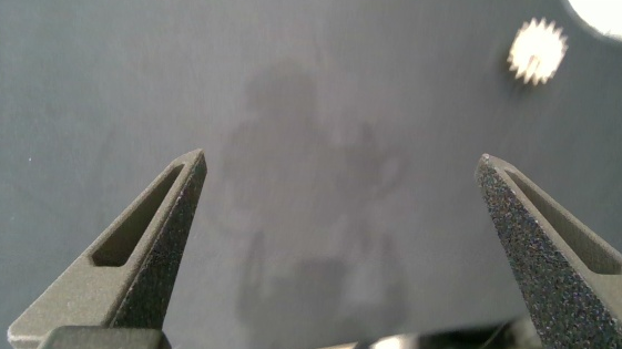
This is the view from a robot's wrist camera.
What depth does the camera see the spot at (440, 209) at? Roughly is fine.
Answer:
Approx. 30 cm.
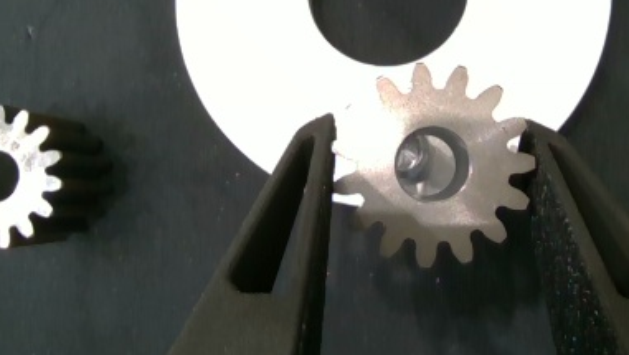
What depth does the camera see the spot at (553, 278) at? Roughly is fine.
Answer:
Approx. 9 cm.
